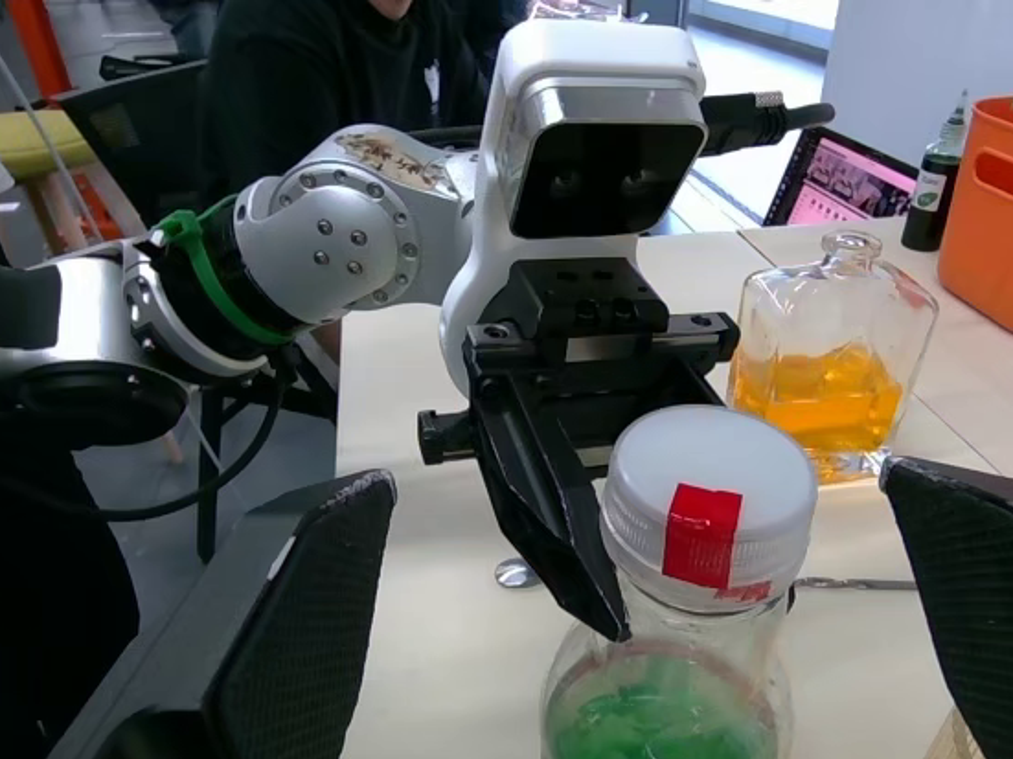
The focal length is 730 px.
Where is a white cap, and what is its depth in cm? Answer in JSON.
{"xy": [708, 486], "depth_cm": 11.1}
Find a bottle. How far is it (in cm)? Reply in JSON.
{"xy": [942, 160], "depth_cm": 67.3}
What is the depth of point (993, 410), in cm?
48.5
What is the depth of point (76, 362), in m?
0.27
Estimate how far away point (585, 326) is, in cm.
18.6
